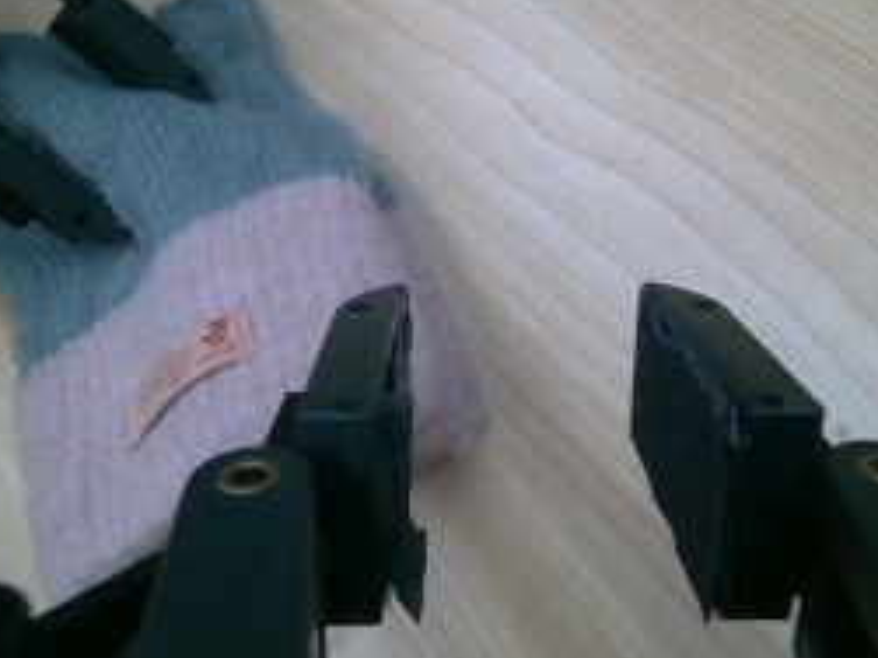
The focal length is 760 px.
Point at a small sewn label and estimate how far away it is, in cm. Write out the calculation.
Position in the image: (218, 344)
Opposite edges: (131, 414), (246, 323)
Apparent span = √((246 − 131)² + (414 − 323)²) = 147 px
Real span ≈ 3.1 cm
Depth = focal length × real span ÷ apparent span = 760 × 3.1 ÷ 147 = 16.0 cm
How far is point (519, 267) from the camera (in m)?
0.176
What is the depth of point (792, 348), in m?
0.162
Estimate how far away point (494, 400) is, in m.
0.165
